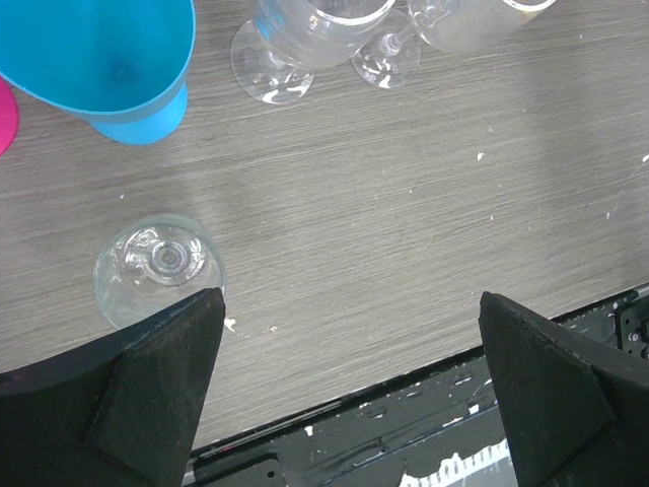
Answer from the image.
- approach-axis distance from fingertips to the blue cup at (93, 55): 0.17 meters
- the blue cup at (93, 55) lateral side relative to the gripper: left
